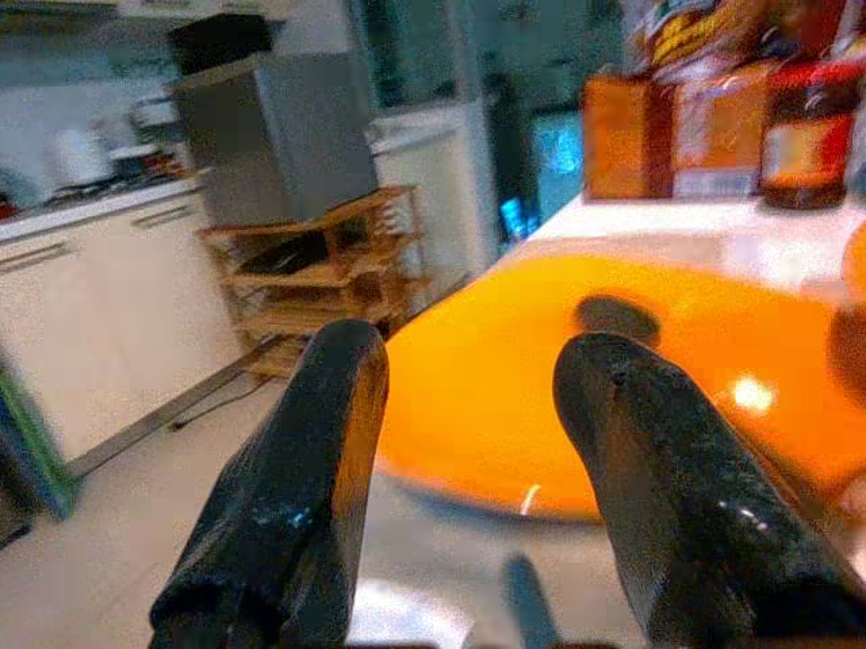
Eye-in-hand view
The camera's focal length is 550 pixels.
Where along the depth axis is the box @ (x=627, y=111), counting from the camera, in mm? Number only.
518
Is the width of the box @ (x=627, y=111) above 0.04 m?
Yes.
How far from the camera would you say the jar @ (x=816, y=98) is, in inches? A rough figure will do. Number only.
16
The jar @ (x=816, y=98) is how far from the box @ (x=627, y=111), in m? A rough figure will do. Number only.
0.15
